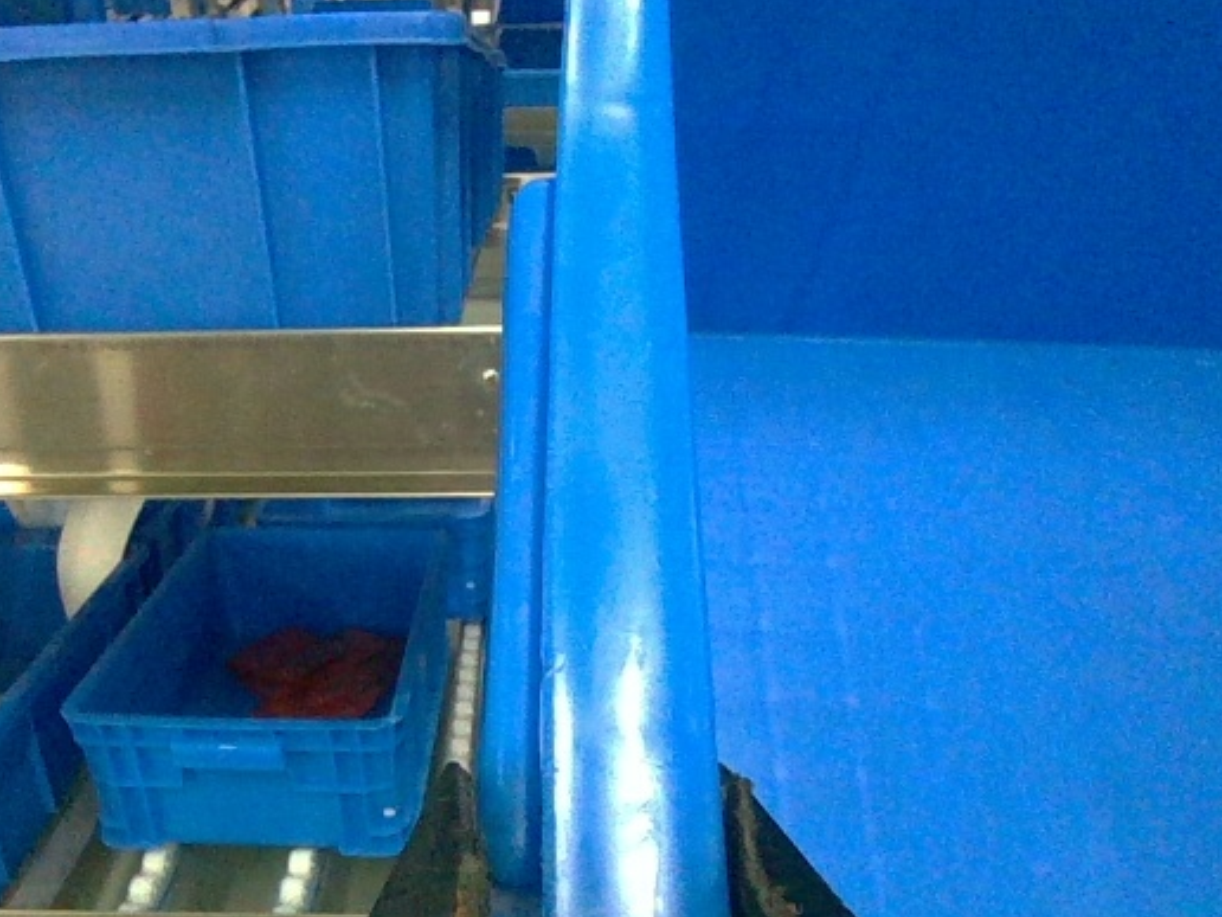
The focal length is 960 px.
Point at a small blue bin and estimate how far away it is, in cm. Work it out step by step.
Position in the image: (188, 771)
Edges: (76, 691), (441, 691)
Size in pixels = 441 - 76 = 365 px
Real size ≈ 35.0 cm
Depth = focal length * real size / size in pixels = 960 * 35.0 / 365 = 92.1 cm
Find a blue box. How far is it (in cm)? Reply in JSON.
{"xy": [204, 174], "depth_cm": 49.1}
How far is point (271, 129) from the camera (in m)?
0.479
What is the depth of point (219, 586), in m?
1.184
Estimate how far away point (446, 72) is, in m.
0.487
